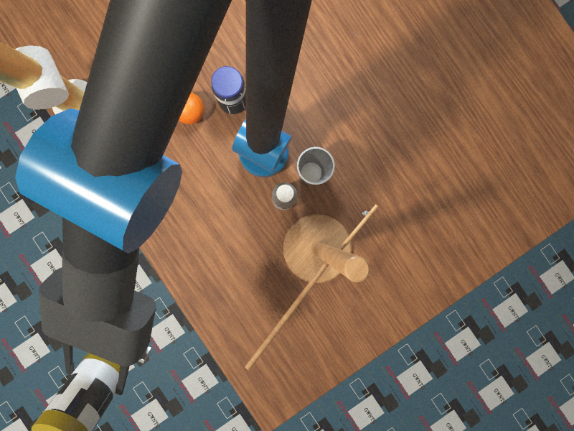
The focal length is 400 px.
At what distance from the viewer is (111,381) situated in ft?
1.506

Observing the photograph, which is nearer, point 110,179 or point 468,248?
point 110,179

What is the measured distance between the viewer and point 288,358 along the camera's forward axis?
82.4cm

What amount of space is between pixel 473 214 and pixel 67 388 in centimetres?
77.2

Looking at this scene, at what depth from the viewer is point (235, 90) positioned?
72.8 cm

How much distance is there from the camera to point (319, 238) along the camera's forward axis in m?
0.819

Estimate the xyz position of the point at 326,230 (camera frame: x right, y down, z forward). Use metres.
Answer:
(0.081, 0.030, 0.820)

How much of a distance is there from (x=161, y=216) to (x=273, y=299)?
1.735 feet

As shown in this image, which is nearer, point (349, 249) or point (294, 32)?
point (294, 32)

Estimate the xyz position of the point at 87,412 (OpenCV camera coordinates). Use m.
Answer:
(-0.211, 0.207, 0.424)

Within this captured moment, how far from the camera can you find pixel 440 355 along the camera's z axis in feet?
5.639

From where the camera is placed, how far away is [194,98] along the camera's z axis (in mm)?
784

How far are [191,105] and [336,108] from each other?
29.5 centimetres

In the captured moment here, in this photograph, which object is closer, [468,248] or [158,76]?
[158,76]

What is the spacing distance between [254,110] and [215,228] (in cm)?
34.9

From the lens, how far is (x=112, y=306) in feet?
1.155

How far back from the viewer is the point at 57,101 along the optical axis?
69.5cm
